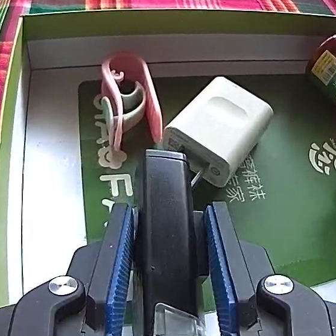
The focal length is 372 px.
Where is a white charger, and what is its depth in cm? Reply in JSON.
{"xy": [220, 130], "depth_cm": 15.0}
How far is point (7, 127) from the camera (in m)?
0.129
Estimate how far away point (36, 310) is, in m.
0.067
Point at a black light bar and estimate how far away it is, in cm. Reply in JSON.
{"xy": [166, 226], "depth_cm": 11.2}
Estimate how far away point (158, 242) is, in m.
0.108
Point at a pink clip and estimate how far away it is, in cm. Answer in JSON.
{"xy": [126, 94], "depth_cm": 17.3}
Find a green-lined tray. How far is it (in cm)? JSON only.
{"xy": [9, 166], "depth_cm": 12.4}
